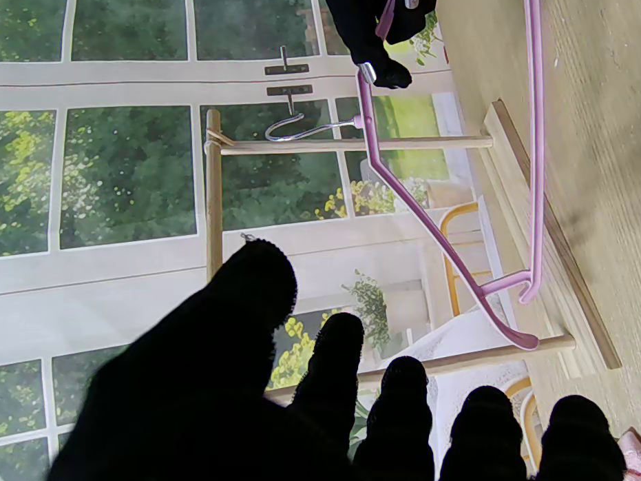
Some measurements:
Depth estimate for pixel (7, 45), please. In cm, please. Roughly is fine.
That's 63 cm.

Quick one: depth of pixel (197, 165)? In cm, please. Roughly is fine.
That's 61 cm.

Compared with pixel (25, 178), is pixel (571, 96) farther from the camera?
nope

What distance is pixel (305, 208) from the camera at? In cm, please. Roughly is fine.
The depth is 61 cm.

